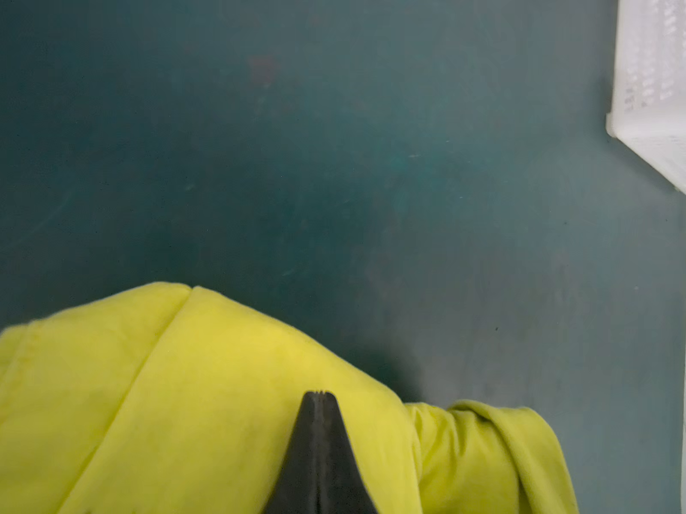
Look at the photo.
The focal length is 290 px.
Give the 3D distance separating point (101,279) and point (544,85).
The real-world distance between point (101,279) and point (544,85) is approximately 352 mm.
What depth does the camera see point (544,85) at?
Measured from the camera, point (544,85) is 269 mm away.
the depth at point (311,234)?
The camera depth at point (311,234) is 152 mm.
